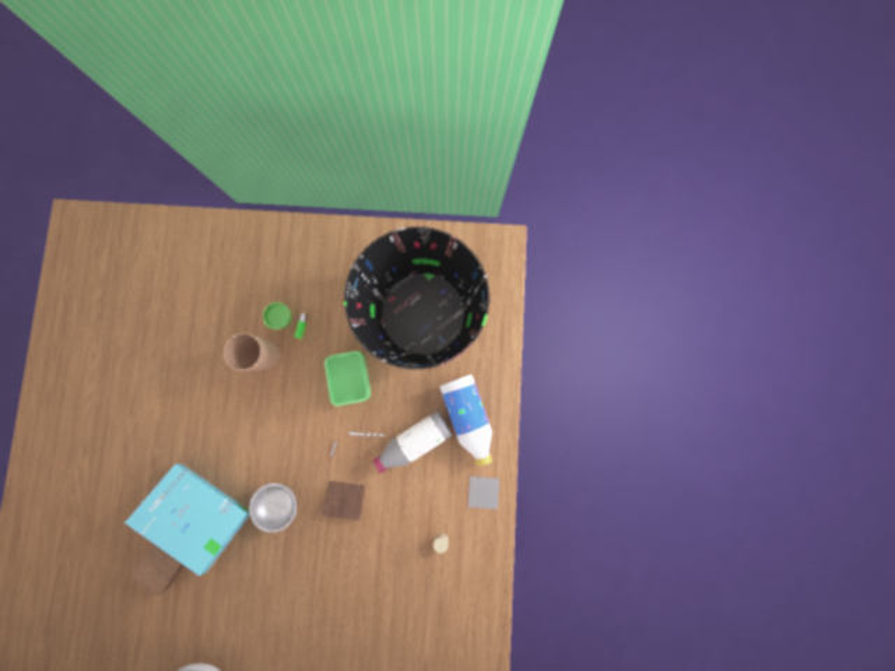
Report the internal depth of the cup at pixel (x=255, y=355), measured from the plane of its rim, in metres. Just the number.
0.098
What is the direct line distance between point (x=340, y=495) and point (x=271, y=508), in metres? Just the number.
0.134
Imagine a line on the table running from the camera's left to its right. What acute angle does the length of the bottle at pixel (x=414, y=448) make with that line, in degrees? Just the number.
32
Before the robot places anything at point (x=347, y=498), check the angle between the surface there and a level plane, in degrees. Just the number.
16
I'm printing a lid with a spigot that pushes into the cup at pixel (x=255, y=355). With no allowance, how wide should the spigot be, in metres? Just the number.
0.064
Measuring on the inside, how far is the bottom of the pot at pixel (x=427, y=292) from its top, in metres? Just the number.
0.167
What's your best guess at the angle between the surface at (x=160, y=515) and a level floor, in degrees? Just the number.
16
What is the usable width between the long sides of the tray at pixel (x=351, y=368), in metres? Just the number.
0.067
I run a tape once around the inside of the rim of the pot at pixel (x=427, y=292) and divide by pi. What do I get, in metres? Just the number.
0.229
